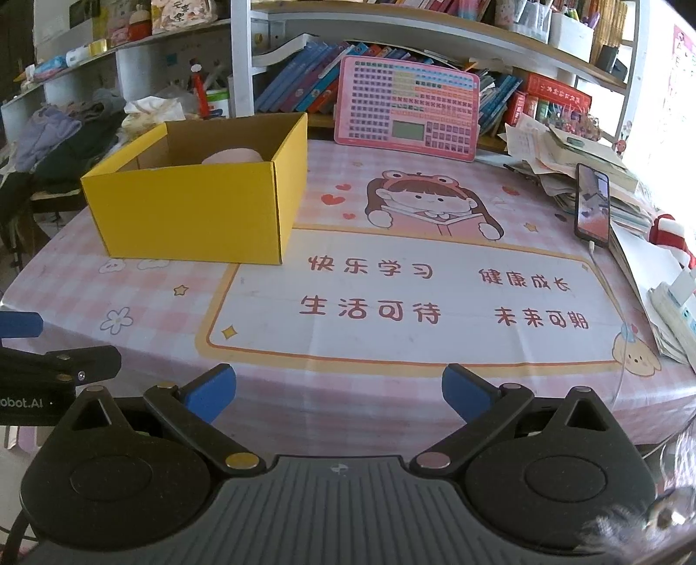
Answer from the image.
> Find the depth of pixel <128, 271>. Answer in m.
0.336
> Find the depth of pixel <223, 132>. Answer in m.
0.439
> Find the depth of pixel <315, 528>. Answer in m.
0.040
